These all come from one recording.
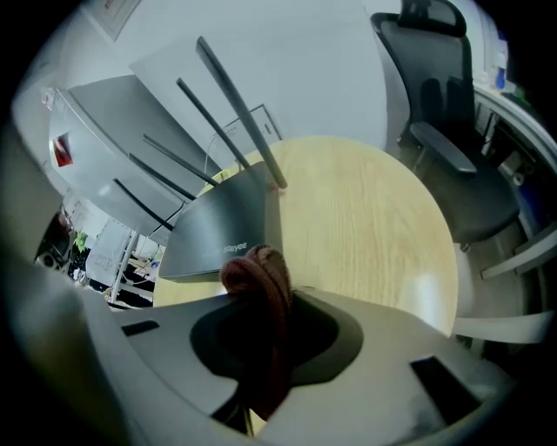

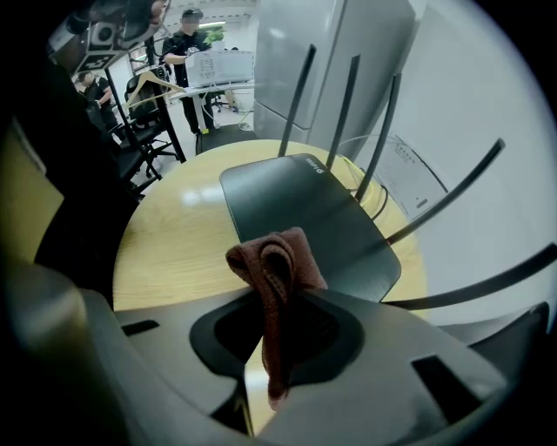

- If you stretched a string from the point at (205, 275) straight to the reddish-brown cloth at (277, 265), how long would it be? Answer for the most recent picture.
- about 4.7 inches
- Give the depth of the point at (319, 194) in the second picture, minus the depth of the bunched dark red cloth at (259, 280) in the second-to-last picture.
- 3.8 inches
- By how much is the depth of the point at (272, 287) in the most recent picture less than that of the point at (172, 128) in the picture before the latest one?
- 18.7 inches
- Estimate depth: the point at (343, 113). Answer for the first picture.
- about 16.6 inches
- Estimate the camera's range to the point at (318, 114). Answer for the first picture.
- about 17.4 inches
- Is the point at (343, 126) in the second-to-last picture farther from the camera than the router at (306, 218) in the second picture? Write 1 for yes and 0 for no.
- 1
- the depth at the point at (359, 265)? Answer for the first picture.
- about 4.3 inches
